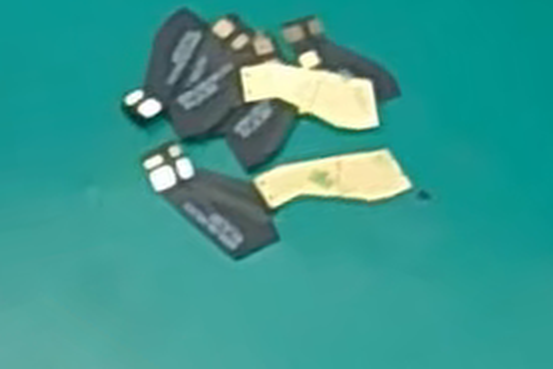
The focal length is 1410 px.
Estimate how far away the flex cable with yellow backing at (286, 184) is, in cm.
35.8
